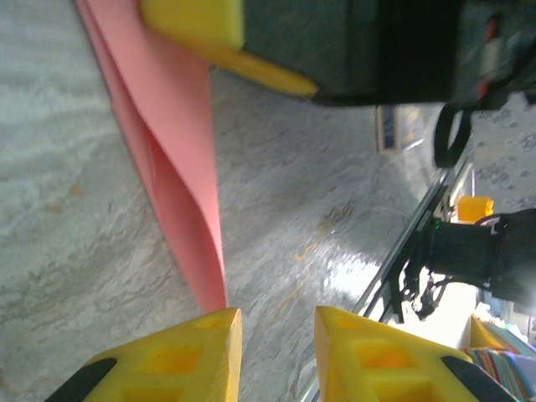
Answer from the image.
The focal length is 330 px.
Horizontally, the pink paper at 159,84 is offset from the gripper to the left.
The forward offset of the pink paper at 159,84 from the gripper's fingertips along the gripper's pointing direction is 0.055m.
